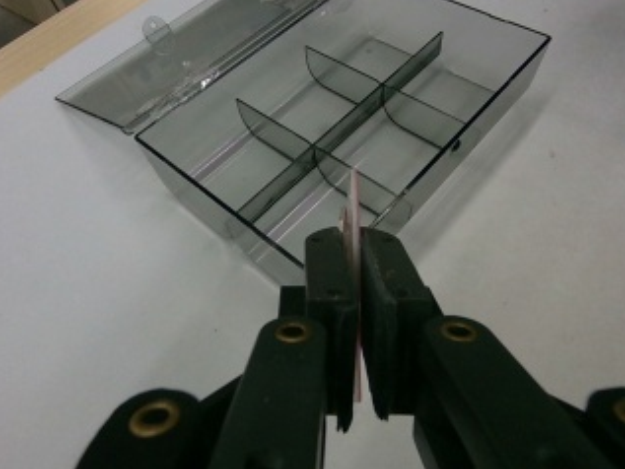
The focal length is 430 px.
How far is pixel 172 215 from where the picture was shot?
238mm

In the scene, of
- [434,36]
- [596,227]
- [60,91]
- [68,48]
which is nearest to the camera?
[596,227]

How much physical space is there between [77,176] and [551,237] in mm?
268

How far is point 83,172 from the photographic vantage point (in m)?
0.261

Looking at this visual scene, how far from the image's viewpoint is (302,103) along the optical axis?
27.4cm

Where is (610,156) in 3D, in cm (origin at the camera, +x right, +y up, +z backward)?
(16.3, 4.3, -23.2)

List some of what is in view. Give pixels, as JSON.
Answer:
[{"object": "thin pale card", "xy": [351, 209]}]

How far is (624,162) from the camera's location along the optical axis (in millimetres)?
230

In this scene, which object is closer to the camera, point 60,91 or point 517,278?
point 517,278

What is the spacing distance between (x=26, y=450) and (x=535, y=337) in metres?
0.223

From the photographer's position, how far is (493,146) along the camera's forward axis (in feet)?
0.798

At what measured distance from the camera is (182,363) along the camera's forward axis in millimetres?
194

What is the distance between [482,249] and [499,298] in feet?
0.087

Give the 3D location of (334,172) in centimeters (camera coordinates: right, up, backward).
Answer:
(1.2, 3.3, -22.9)

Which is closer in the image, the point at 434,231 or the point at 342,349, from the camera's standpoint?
the point at 342,349

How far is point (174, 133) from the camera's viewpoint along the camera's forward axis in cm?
22.6

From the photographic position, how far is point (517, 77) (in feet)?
0.690

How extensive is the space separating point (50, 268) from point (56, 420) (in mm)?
80
